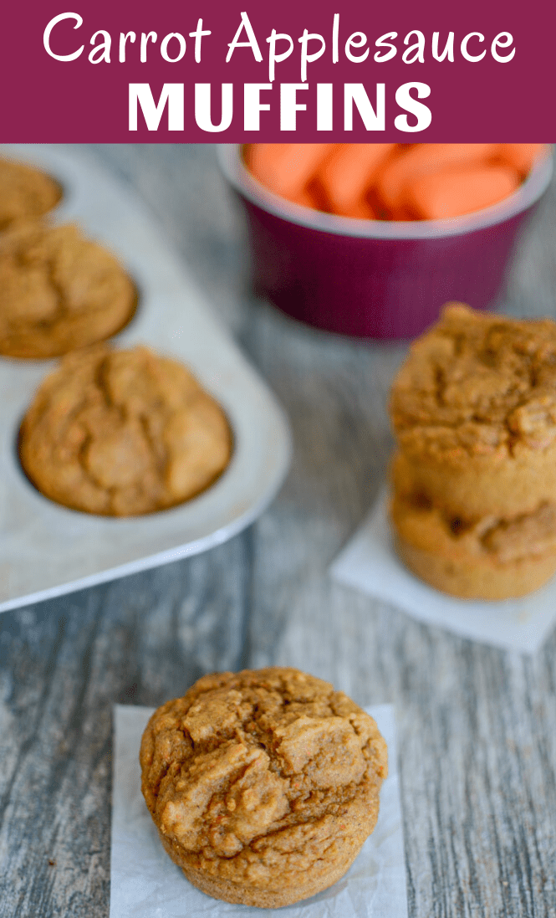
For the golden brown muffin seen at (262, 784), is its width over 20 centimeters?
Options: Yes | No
No

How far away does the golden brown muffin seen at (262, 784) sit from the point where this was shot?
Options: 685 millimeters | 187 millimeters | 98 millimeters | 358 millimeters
358 millimeters

